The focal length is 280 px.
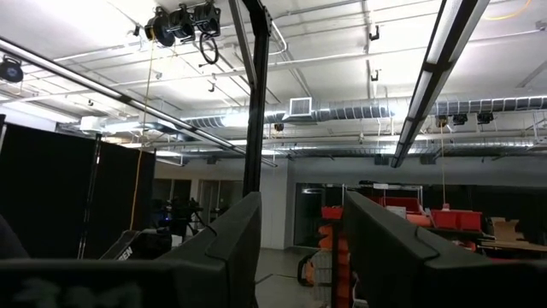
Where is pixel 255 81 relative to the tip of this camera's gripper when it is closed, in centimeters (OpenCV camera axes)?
(-6.3, -22.7, 67.4)

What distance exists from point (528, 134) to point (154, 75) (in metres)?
5.785

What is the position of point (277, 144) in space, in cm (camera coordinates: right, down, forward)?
(5.5, -23.6, 574.5)

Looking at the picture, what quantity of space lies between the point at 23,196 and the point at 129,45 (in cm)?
213.0

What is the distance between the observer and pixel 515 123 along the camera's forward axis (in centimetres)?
430.2

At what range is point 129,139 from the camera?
573.5 cm

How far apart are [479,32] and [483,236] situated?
205.3 cm

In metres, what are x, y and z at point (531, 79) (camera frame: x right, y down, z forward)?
(3.202, -0.943, 3.427)

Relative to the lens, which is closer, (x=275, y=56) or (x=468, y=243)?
(x=468, y=243)

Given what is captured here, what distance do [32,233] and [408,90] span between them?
4.349 meters

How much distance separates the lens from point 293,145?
562.8 cm

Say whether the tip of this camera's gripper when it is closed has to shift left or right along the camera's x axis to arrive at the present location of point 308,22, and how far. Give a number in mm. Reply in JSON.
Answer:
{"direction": "right", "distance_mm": 329}

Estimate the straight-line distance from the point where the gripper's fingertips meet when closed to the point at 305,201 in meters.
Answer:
5.791

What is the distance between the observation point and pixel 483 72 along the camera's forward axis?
335.5 centimetres

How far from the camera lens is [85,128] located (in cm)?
563.3

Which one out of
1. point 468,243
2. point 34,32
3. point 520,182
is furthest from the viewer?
point 520,182

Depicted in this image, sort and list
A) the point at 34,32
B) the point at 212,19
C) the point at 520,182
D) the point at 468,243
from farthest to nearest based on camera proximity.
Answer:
the point at 520,182, the point at 34,32, the point at 212,19, the point at 468,243

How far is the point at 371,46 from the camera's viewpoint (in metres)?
3.085

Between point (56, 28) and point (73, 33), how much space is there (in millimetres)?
146

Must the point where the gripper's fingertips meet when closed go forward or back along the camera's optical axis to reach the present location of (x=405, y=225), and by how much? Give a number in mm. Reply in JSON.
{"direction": "back", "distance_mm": 35}

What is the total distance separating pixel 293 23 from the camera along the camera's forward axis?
9.270 feet

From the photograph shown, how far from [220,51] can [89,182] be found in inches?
83.56

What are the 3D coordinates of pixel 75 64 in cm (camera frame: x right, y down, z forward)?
(-273.5, -124.9, 376.4)

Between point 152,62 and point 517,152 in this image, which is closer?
point 152,62

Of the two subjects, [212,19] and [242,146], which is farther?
[242,146]

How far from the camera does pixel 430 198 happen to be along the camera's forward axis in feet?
15.461

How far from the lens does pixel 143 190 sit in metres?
2.319
